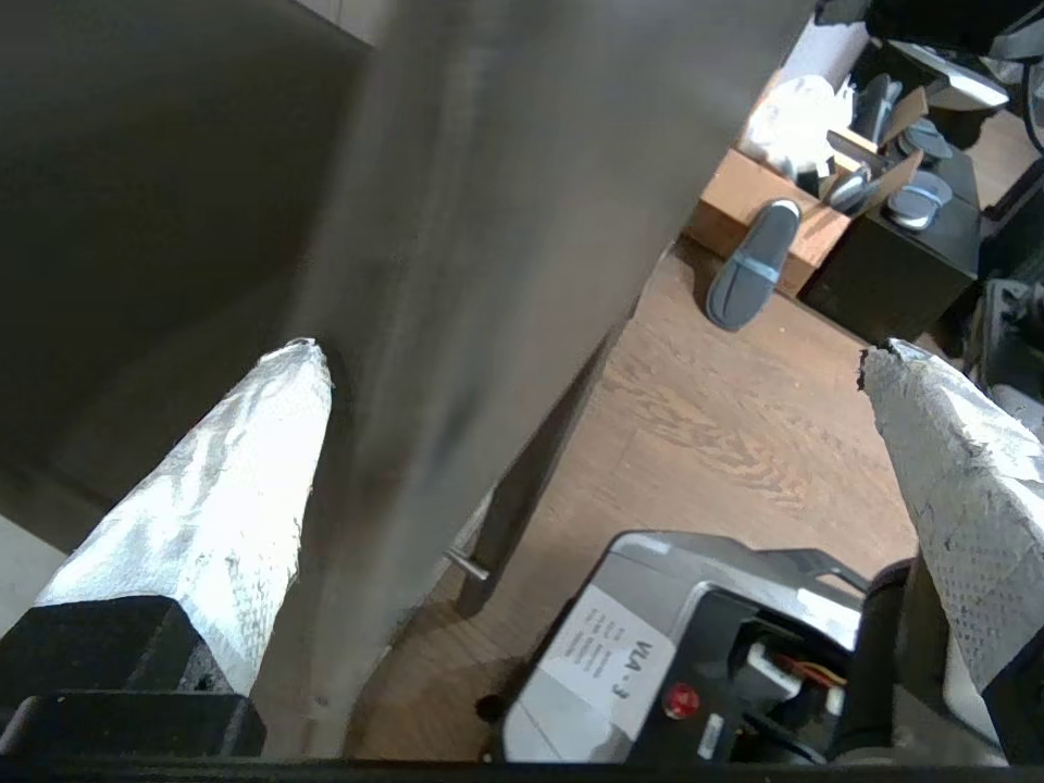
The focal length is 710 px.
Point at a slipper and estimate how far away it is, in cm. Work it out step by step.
Location: (746, 281)
Endpoints: (717, 325), (796, 206)
Apparent span = √((796 − 717)² + (325 − 206)²) = 143 px
Actual span ≈ 27.8 cm
Depth = focal length × actual span ÷ apparent span = 710 × 27.8 ÷ 143 = 138.0 cm
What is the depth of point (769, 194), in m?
1.47
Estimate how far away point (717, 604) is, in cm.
71.4
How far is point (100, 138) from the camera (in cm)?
38.6
